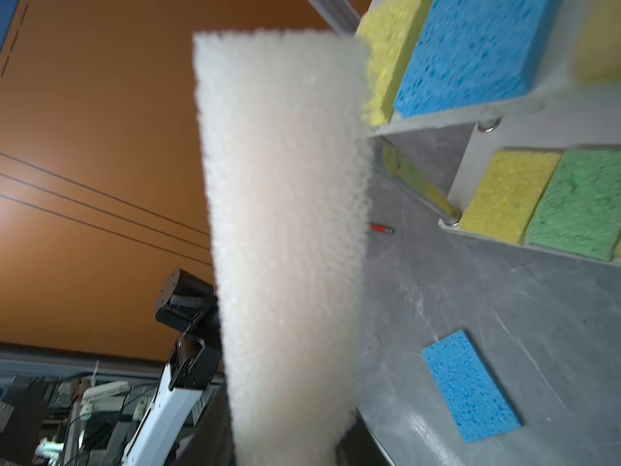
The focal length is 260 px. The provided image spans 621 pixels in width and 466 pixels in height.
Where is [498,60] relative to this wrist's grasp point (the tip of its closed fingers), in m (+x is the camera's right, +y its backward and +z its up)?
(0.114, -0.060, 0.137)

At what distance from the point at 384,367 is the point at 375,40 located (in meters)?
0.500

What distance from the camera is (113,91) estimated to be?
0.482m

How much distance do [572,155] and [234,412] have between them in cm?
46.8

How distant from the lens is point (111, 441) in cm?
64.8

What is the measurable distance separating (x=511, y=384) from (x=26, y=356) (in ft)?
3.019

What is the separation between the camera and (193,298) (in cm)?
35.0

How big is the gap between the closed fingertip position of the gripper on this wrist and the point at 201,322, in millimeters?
330

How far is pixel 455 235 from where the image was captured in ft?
1.685

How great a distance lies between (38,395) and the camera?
0.633m

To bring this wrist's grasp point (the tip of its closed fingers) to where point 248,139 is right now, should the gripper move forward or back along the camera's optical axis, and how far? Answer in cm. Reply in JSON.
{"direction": "back", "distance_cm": 5.0}

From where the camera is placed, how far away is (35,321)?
53.3 cm

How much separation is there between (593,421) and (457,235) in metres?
0.265

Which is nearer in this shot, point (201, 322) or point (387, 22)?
point (387, 22)

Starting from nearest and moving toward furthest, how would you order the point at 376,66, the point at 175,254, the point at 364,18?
the point at 376,66
the point at 364,18
the point at 175,254

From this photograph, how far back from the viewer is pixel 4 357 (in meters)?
0.497

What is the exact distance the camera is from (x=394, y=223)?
61.6cm

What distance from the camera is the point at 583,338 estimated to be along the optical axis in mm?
365

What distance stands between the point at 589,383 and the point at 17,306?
0.979 meters

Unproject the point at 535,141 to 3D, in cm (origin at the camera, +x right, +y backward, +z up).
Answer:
(31.8, -41.1, 12.3)

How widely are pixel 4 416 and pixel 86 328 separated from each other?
209 millimetres

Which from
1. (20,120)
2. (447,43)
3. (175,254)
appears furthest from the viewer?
(175,254)

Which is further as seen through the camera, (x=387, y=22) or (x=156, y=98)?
(x=156, y=98)

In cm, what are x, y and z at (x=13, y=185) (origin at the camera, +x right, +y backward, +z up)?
(-58.1, -44.5, 8.6)

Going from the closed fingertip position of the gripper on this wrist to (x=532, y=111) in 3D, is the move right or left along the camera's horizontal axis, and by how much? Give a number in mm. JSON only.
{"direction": "right", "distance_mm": 136}

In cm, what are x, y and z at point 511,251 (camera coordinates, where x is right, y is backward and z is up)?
(30.8, -44.5, -2.7)

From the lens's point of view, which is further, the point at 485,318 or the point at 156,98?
the point at 156,98
